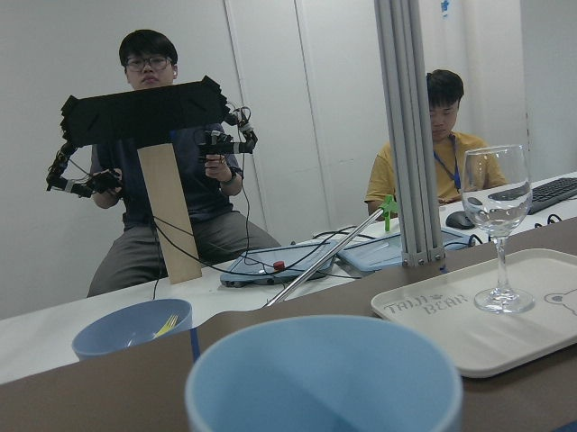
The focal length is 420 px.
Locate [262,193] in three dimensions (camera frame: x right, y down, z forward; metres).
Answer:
(-0.163, -0.153, 2.609)

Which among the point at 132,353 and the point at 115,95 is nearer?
the point at 132,353

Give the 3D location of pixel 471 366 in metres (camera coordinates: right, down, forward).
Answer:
(0.182, 0.148, 0.416)

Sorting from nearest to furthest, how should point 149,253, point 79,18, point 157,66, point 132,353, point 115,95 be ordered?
1. point 132,353
2. point 115,95
3. point 149,253
4. point 157,66
5. point 79,18

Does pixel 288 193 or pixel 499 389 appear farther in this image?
pixel 288 193

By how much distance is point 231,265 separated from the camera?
1.165 meters

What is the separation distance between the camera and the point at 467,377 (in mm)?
406

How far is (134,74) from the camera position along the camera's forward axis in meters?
1.559

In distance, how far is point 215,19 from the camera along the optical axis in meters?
2.367

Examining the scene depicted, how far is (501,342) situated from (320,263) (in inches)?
23.20

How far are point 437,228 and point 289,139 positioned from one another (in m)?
1.985

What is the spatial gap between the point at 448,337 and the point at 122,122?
97.3 cm

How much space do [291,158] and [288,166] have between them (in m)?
0.056

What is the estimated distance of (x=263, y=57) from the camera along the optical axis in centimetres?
247.1

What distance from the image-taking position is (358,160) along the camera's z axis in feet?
9.077

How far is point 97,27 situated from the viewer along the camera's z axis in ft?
7.364

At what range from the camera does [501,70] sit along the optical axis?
2.468 m

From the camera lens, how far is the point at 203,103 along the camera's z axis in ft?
3.818

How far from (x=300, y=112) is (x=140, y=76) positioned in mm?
1225

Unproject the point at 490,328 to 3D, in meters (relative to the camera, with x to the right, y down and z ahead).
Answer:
(0.230, 0.126, 0.477)

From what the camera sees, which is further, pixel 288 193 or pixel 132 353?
pixel 288 193

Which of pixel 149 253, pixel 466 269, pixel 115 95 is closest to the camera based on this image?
pixel 466 269

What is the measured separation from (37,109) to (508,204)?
2425mm
